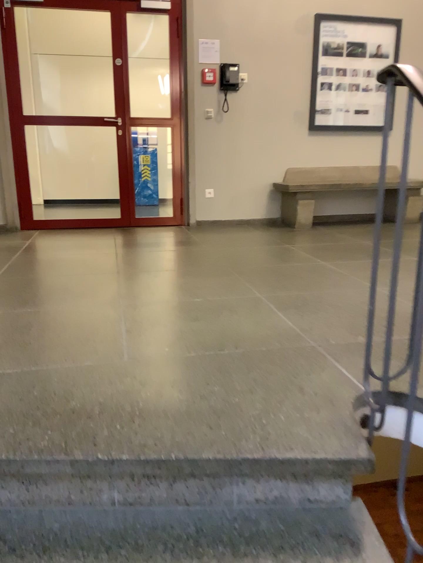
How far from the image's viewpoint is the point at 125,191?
16.0 ft

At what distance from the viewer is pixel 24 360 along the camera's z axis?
1.68 meters

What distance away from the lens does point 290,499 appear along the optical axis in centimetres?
122

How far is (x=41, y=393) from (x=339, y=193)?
151 inches

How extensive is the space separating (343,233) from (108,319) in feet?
9.58

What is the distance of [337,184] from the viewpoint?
4.75 metres

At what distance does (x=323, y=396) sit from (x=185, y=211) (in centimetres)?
368

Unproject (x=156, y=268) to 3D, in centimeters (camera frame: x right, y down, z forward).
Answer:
(-35, -5, 303)

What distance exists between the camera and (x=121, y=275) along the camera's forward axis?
288 centimetres

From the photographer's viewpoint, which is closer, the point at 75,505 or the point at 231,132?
the point at 75,505

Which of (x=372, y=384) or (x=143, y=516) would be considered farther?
(x=372, y=384)

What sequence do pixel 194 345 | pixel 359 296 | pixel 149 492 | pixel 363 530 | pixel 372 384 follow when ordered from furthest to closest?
1. pixel 359 296
2. pixel 194 345
3. pixel 372 384
4. pixel 149 492
5. pixel 363 530

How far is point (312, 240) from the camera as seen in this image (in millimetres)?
4043

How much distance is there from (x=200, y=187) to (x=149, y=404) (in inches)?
149

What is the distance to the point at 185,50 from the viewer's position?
4602 millimetres

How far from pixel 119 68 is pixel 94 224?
1.55m

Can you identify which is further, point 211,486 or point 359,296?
point 359,296

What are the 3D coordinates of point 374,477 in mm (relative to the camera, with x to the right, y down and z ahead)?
(456, 562, 1301)

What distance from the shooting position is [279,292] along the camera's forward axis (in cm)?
251

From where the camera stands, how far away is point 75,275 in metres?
2.89

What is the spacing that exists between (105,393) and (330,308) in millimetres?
1225

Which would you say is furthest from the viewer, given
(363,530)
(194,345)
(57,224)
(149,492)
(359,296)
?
(57,224)

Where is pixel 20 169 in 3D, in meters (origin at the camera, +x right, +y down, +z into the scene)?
(-1.87, -1.04, 4.59)
